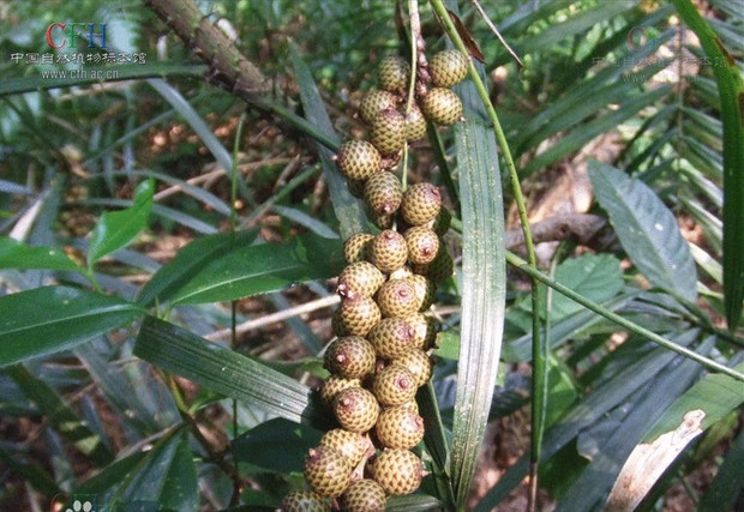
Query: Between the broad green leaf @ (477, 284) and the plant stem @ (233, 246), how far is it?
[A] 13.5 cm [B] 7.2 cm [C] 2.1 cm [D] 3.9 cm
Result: A
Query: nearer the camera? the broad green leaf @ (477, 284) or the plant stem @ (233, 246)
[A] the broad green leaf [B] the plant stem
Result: A
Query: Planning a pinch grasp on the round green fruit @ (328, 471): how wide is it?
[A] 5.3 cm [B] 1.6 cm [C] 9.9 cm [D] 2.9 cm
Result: B
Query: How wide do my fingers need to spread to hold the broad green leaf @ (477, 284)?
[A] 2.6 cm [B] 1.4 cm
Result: B
